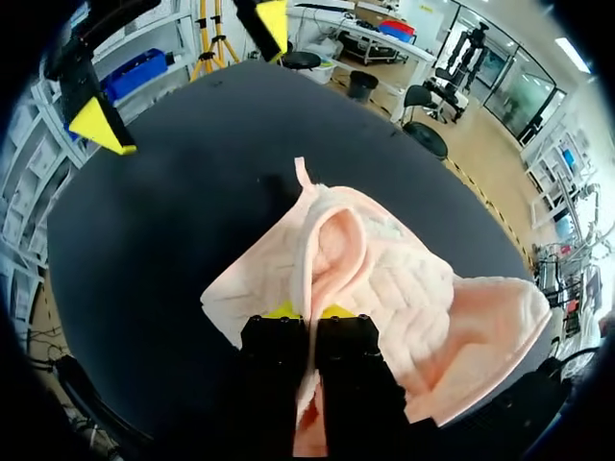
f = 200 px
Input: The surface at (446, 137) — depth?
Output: around 164.1cm
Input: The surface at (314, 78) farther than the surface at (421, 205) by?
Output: around 133.3cm
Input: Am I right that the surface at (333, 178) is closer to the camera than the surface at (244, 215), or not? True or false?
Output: false
